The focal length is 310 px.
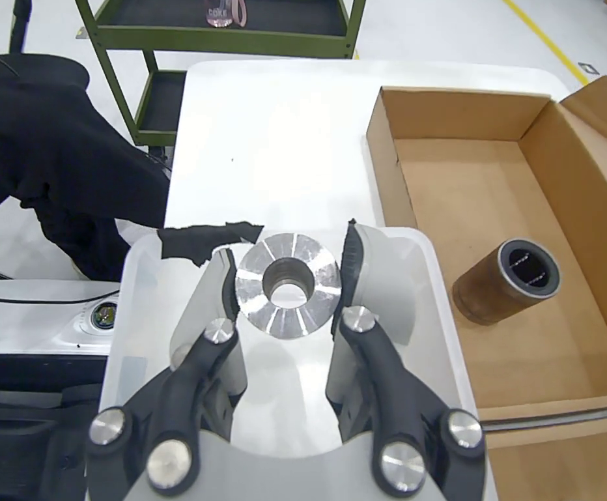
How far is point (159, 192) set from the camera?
51.9 centimetres

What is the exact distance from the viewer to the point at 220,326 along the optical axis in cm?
9.0

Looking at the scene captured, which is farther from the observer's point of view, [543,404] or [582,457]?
[582,457]

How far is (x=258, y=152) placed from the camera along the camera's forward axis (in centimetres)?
36.7

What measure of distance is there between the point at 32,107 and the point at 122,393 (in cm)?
39.7

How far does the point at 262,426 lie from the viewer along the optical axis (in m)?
0.236

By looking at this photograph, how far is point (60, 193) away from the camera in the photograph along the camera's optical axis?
0.412 m

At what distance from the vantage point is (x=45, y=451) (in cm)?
46.2

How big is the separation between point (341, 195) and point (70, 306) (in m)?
0.456

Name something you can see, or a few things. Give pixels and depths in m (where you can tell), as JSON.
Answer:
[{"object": "silver metal ring", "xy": [288, 292]}, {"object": "clear plastic tray", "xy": [136, 271]}, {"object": "dark cylindrical bearing", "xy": [505, 288], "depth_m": 0.227}, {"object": "green metal cart", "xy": [224, 42], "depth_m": 0.744}]

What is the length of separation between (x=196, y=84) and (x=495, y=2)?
2510 mm

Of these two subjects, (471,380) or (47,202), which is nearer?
(471,380)

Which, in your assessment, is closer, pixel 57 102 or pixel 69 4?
pixel 57 102

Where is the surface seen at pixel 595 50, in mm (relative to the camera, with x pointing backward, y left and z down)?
(-1772, -1825, -1249)

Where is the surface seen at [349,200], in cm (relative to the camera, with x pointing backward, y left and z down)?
(-34.1, -4.8, -5.6)

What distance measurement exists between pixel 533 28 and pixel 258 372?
2600 millimetres

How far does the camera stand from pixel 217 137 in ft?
1.231

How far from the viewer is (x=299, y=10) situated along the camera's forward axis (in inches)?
34.71
